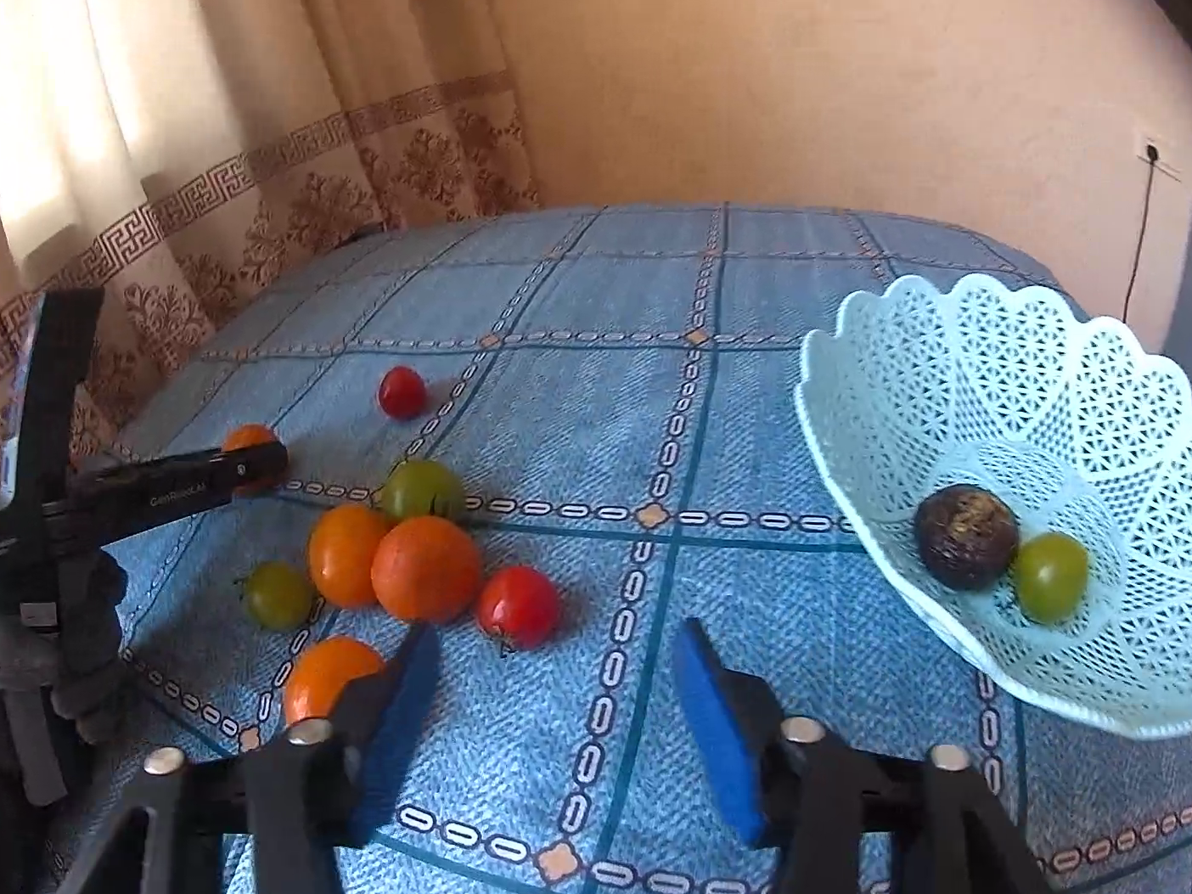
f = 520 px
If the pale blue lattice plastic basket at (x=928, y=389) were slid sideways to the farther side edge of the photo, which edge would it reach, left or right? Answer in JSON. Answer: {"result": "left"}
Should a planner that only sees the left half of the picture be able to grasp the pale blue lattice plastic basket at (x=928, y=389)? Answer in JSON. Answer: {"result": "no"}
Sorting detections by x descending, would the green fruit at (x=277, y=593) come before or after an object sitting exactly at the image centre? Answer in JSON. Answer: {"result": "after"}
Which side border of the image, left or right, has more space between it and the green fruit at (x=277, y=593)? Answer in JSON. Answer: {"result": "right"}
